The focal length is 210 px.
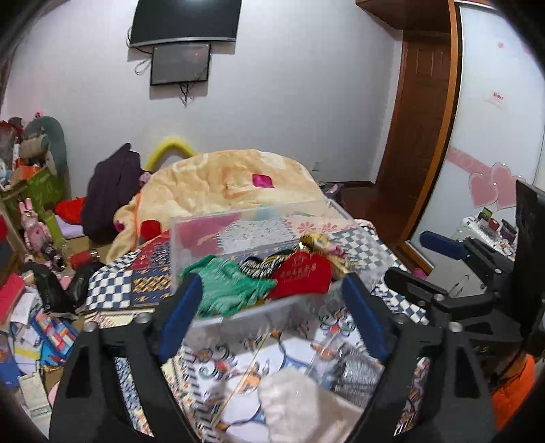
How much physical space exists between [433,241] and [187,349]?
0.29 m

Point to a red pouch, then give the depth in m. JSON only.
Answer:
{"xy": [303, 275], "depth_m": 0.199}

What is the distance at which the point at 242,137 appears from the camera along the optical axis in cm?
152.0

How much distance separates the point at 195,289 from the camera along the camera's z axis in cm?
9.6

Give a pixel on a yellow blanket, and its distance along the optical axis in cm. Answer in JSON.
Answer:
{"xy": [231, 184], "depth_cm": 74.4}

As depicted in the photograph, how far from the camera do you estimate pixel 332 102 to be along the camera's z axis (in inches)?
63.82

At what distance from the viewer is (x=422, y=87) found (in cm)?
137.2

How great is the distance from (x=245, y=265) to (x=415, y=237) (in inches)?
60.15

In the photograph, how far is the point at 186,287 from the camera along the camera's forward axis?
3.61 inches

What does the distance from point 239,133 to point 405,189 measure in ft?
5.72

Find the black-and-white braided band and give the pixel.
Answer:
(262,267)

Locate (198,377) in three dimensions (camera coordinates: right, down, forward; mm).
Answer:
(-79, 168, 166)

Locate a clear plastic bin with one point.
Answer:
[238, 315]

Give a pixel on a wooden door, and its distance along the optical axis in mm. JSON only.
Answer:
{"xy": [422, 136], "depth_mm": 1559}

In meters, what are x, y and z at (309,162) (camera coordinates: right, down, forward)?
(0.346, -0.546, 1.900)

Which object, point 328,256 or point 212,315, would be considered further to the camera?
point 328,256

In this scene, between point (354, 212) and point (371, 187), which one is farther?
point (371, 187)

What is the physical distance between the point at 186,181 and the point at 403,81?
2.35m

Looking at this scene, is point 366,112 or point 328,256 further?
point 366,112

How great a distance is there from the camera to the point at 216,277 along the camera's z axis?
0.666 feet

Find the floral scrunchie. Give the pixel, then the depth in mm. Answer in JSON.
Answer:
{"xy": [320, 244], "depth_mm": 226}

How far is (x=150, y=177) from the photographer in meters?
0.76

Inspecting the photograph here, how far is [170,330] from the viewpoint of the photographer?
0.07 m
